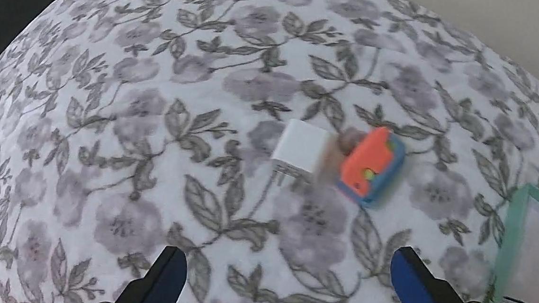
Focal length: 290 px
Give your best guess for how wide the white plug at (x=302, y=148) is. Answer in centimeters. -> 4.2
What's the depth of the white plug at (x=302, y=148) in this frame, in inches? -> 9.5
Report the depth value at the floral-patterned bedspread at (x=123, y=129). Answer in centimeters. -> 27.4
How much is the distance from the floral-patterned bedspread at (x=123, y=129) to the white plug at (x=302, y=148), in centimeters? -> 19.2
